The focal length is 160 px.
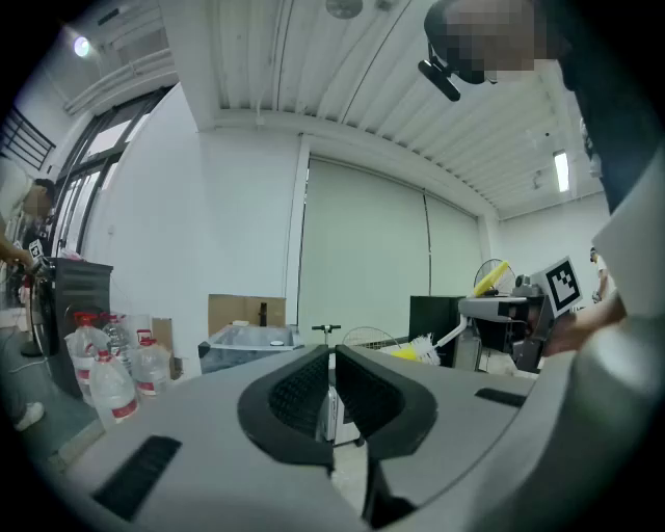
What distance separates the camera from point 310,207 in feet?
4.990

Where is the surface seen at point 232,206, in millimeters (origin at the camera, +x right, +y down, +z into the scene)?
(-829, -508, 1149)

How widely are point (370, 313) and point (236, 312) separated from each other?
127.7 centimetres

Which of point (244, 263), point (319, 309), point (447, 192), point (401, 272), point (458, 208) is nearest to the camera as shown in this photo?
point (244, 263)

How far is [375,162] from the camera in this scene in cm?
169.5

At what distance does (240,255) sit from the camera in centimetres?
114.8

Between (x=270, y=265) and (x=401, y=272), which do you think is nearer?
(x=270, y=265)

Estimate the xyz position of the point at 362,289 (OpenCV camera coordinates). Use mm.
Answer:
(327, 240, 1614)

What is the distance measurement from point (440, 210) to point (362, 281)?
188.7 cm

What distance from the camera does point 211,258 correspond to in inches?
42.12

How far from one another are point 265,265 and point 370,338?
1.274 meters

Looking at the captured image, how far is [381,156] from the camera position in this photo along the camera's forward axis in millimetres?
1611

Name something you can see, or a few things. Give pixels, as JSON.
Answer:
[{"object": "clear plastic bin", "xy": [246, 338]}]

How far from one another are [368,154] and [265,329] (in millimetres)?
2057

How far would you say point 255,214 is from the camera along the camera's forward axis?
1.207 meters

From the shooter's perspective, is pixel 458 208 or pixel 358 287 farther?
pixel 458 208

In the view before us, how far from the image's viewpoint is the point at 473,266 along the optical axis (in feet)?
7.870

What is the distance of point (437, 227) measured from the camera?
2114 mm
